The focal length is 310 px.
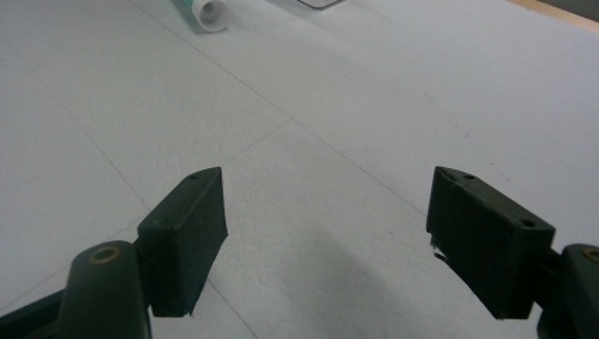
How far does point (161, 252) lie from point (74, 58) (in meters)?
0.205

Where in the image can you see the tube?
(206,12)

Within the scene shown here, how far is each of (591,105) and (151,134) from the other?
30.0cm

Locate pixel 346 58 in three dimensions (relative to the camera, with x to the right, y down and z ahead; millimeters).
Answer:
(36, -83, 230)

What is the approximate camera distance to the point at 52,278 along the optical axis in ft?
0.395

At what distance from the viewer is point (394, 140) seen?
0.600ft

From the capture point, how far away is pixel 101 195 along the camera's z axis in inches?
5.70

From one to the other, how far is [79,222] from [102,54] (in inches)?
5.19

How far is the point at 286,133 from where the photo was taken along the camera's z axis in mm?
179

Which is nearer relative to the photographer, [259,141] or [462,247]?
[462,247]

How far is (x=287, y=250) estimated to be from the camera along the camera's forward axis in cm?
13.6

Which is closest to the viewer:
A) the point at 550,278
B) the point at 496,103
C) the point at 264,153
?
the point at 550,278

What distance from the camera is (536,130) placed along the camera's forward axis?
0.200 m

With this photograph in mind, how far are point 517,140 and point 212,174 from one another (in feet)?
0.634

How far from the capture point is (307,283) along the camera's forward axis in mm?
128

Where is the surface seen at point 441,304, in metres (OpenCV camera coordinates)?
(0.060, 0.057, 0.128)

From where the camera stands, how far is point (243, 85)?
201 millimetres
